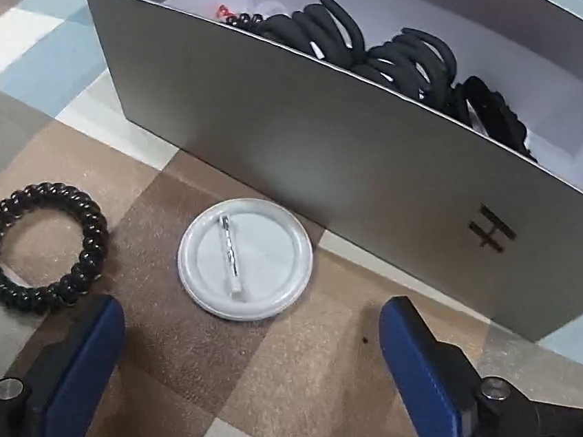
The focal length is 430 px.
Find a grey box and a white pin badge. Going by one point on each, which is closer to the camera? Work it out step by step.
Grey box: at (380, 152), depth ~ 9.9 cm
White pin badge: at (244, 259), depth ~ 12.9 cm
Compare the depths: 9.9 < 12.9
Closer: grey box
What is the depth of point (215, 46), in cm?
10.4
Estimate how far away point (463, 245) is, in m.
0.105
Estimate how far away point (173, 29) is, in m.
0.109
